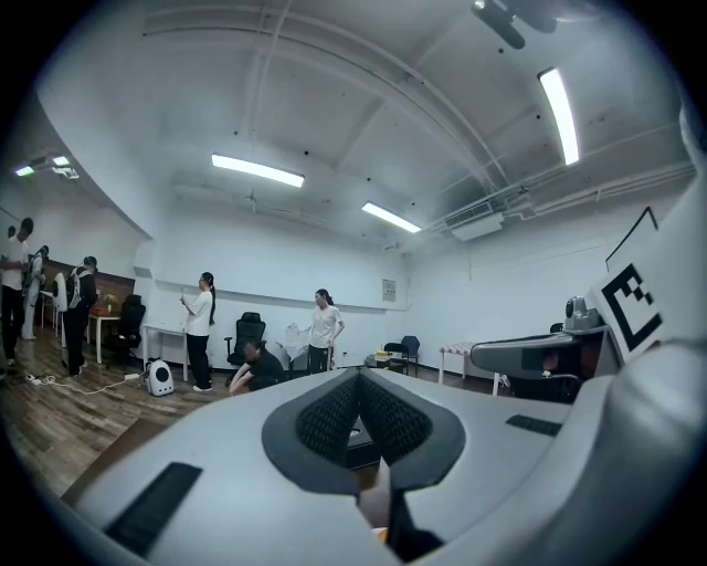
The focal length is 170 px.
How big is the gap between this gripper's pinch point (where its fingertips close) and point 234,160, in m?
2.693

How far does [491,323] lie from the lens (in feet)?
9.377

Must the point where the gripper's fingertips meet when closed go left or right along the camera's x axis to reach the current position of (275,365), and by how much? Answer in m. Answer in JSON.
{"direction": "left", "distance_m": 1.089}

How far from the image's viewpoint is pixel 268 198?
3.012 m

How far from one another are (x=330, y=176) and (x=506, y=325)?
4388mm

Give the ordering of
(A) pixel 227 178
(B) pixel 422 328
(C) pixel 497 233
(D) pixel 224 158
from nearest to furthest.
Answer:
(D) pixel 224 158 → (A) pixel 227 178 → (C) pixel 497 233 → (B) pixel 422 328

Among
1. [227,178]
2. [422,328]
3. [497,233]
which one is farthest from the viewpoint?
[422,328]

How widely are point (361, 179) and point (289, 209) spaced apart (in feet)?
5.316

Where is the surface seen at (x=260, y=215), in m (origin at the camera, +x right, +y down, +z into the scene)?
(-2.108, -1.506, 3.201)

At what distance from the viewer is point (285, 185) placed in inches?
109.86

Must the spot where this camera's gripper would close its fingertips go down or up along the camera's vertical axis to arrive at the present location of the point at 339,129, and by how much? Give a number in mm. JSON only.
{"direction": "up", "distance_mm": 2229}

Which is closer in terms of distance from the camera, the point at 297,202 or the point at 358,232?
the point at 297,202

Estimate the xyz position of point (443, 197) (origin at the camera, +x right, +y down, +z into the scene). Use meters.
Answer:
(1.768, -1.770, 2.967)

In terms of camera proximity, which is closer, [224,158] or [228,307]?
[224,158]

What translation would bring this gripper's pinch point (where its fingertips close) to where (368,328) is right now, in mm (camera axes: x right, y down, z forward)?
(288, 1097, 4060)

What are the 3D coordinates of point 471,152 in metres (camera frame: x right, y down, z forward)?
(1.798, -2.079, 1.911)

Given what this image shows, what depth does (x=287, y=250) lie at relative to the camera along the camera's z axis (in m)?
3.424

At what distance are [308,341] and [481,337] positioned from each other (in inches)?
134.73

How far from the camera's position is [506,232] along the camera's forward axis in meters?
2.788

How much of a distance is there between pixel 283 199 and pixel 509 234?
4.860 metres

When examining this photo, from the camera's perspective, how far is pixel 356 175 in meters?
2.667

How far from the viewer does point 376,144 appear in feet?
6.781

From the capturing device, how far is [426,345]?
4.030m

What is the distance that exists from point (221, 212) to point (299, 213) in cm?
170.8

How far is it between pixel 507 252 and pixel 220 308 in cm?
586.2

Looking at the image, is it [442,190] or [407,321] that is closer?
[442,190]

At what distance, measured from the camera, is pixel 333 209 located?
139.44 inches
